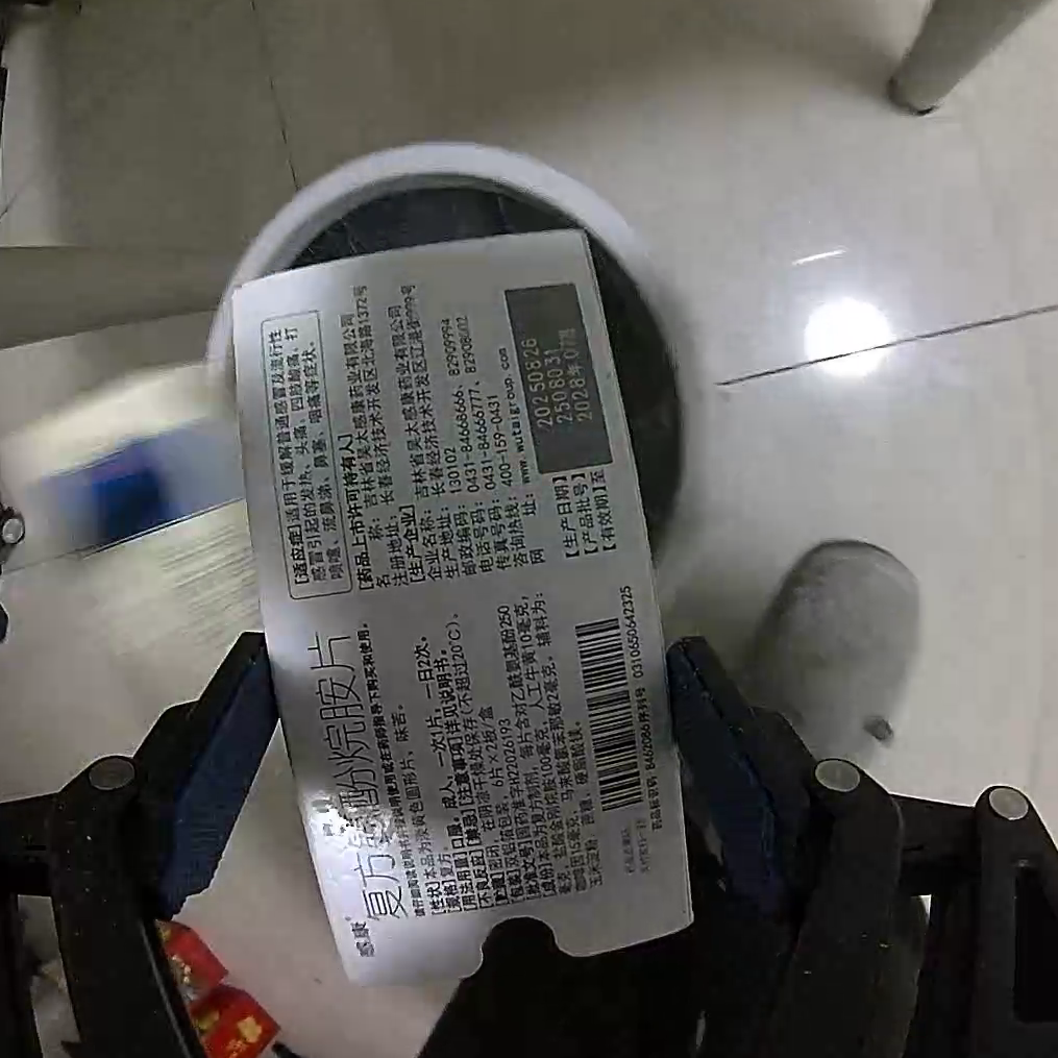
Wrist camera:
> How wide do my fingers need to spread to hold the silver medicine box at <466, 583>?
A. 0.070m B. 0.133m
A.
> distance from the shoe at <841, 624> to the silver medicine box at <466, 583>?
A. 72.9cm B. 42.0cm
B.
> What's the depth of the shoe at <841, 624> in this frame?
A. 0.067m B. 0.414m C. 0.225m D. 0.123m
B.
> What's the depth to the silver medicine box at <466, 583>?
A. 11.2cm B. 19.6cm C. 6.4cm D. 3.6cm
A.
